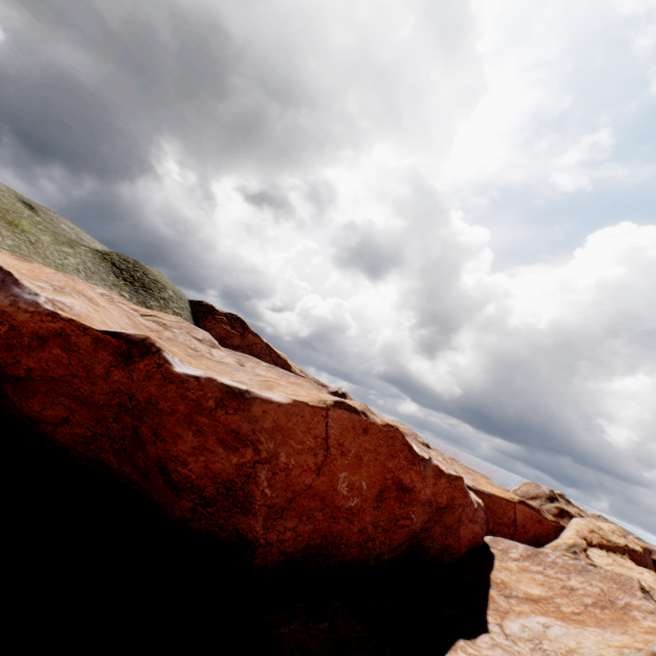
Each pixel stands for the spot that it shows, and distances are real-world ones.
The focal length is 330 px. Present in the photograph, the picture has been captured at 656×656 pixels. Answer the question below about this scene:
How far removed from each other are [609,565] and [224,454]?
37858mm

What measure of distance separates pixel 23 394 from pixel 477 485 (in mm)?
40852

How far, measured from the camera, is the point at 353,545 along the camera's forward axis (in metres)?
17.2

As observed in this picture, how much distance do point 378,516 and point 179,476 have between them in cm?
1078

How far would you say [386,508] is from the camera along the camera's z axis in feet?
60.4

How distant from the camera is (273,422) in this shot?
13.5m

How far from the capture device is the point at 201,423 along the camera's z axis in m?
13.1

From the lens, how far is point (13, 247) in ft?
107

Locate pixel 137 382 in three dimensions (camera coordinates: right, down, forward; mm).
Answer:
(-7762, 2239, 13391)

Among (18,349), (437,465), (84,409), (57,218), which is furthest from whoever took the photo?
(57,218)

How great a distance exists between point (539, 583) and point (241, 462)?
21.0 meters

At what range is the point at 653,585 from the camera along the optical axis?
2755 cm

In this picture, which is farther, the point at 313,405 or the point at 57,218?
the point at 57,218

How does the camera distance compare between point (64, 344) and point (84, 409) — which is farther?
point (84, 409)

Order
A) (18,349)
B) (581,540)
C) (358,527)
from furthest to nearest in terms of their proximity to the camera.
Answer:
(581,540) > (358,527) > (18,349)

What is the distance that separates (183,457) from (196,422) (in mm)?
1675

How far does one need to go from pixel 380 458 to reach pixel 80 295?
17176mm

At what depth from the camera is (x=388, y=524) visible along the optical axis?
18.8m

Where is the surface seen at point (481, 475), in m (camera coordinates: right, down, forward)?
(31.71, 30.44, 67.88)

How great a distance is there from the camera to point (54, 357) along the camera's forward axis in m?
13.1

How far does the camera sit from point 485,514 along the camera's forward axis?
112 feet

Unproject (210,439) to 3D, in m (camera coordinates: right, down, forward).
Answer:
(-4.73, 4.48, 13.21)
